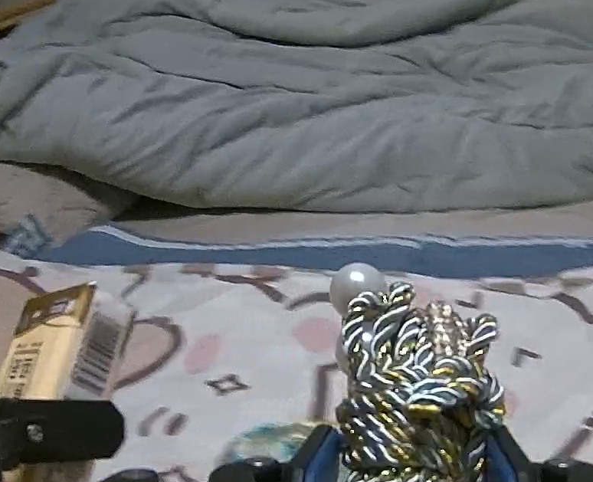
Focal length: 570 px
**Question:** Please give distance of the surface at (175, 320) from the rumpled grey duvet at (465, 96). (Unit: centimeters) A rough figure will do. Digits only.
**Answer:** 51

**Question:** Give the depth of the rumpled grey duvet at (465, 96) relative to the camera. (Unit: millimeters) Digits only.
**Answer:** 778

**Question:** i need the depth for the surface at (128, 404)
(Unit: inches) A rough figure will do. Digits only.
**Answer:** 18

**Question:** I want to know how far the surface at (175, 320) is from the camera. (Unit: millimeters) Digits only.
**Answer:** 555

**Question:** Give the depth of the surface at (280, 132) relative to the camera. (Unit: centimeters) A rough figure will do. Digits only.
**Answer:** 77

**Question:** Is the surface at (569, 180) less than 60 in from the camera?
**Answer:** yes

